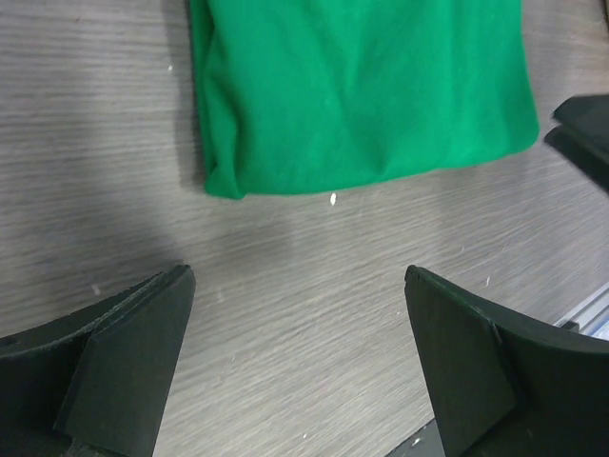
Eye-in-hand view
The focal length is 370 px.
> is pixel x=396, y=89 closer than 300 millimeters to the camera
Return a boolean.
True
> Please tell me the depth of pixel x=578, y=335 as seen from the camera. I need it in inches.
3.2 inches
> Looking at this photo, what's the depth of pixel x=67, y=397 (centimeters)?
7.2 centimeters
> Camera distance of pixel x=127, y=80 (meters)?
0.129 meters
